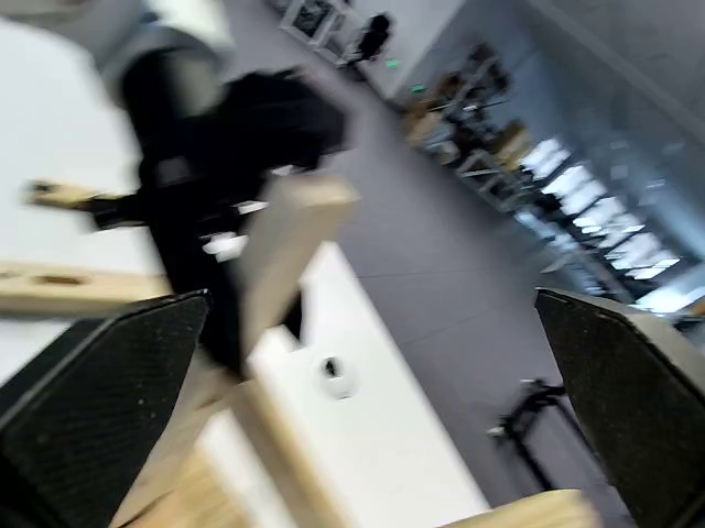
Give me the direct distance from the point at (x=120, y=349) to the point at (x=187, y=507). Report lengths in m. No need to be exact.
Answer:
0.24 m.
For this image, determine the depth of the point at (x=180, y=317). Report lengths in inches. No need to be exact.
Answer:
3 in.
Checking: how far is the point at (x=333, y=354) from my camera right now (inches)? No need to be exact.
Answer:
18 in.
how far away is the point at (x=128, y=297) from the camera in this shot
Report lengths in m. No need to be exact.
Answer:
0.30 m.
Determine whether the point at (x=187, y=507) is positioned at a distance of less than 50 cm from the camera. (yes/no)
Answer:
Yes.
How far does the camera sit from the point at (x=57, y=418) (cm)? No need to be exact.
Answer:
5 cm.
